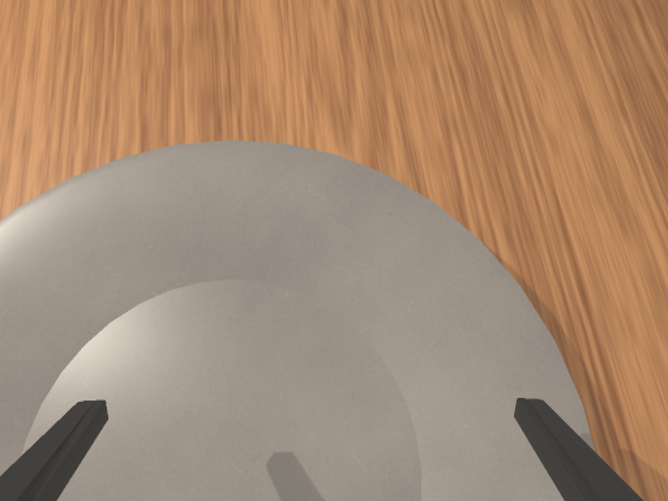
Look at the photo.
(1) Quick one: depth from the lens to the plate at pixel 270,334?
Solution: 5.6 inches
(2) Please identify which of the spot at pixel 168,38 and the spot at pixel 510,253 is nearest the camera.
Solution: the spot at pixel 510,253
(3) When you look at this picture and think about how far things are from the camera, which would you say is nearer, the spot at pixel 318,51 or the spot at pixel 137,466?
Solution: the spot at pixel 137,466
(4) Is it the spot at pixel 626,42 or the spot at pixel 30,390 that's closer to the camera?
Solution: the spot at pixel 30,390
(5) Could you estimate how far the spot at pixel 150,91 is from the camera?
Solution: 7.0 inches
